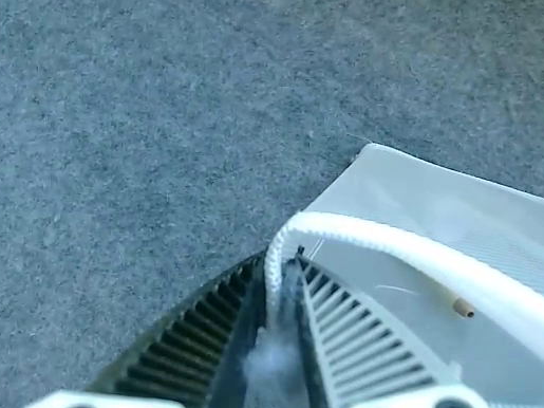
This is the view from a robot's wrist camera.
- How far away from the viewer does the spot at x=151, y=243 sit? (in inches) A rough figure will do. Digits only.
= 12
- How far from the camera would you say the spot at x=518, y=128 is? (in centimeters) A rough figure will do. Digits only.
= 30
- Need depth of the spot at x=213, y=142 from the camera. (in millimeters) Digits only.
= 321
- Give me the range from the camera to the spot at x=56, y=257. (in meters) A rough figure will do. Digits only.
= 0.32
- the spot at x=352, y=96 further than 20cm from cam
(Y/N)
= Y
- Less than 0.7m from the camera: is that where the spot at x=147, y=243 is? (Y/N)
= Y
